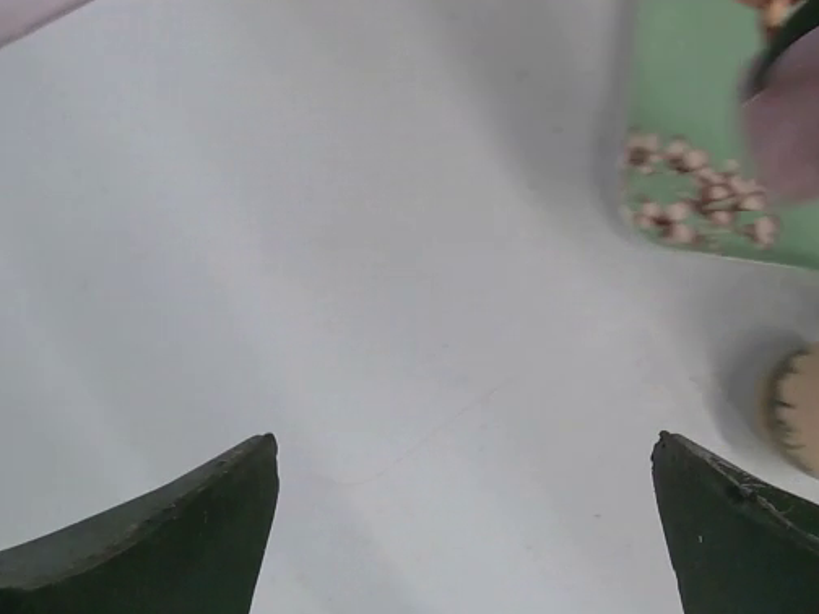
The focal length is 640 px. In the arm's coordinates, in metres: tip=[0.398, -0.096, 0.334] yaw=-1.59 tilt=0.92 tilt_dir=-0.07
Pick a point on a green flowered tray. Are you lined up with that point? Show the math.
Green flowered tray: pixel (693, 197)
Where the gripper would land if lowered straight down: (440, 413)
Offset right in the image: about 0.194 m
Offset up in the image: about 0.165 m
Image right, in the arm's axes = (cos(yaw), sin(yaw)) = (cos(-1.59), sin(-1.59)) = (-0.019, -1.000)
Image up, in the arm's axes = (-sin(yaw), cos(yaw)) = (1.000, -0.019)
Move = offset right * image right + offset up * image up = 0.194 * (-0.019, -1.000) + 0.165 * (1.000, -0.019) = (0.161, -0.197) m
Target = tip + move = (0.398, -0.096) + (0.161, -0.197) = (0.559, -0.293) m
Distance to move = sqrt(0.161^2 + (-0.197)^2) = 0.254 m
Lined up (within 0.02 m)? 0.254 >= 0.02, so no
